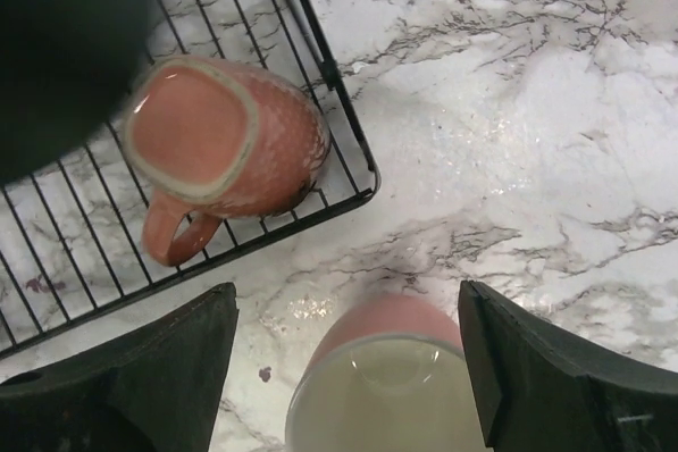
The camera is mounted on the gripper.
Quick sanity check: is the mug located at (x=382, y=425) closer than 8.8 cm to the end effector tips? no
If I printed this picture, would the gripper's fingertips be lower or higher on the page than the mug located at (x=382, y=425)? higher
